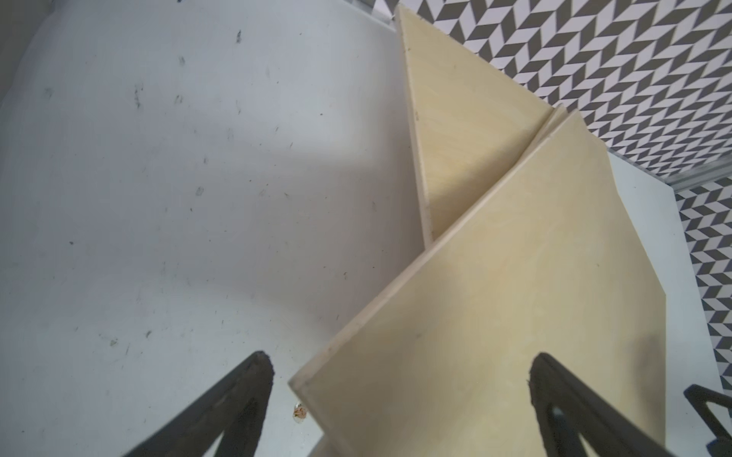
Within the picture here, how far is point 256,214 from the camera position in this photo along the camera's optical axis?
0.214 m

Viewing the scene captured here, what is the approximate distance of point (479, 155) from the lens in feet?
0.676

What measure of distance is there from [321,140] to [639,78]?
49.1cm

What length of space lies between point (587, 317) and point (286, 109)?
32.5 centimetres

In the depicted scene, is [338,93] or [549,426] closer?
[549,426]

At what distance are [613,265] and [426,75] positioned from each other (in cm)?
26.2

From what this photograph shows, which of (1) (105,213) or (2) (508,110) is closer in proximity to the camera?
(1) (105,213)

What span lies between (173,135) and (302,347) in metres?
0.190

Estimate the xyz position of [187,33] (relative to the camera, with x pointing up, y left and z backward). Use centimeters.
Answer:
(17.4, 17.4, -23.7)

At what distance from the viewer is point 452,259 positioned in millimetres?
135

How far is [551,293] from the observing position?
18.5 cm

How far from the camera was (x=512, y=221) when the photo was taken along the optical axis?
0.559ft

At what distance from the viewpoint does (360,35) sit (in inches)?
12.77

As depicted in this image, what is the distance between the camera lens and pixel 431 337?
0.119 meters

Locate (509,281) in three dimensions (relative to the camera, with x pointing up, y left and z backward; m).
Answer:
(-0.028, -0.083, -0.159)

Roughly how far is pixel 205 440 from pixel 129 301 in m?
0.154

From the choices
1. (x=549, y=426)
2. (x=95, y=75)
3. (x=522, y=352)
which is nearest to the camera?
(x=549, y=426)

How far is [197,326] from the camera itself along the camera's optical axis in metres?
0.175

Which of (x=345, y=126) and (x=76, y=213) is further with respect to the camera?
(x=345, y=126)

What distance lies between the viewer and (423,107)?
179mm

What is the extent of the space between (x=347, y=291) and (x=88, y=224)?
183 mm

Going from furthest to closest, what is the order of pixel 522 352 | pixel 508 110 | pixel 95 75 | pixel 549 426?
pixel 508 110, pixel 95 75, pixel 522 352, pixel 549 426

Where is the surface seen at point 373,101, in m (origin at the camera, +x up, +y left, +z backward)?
(0.152, 0.002, -0.316)
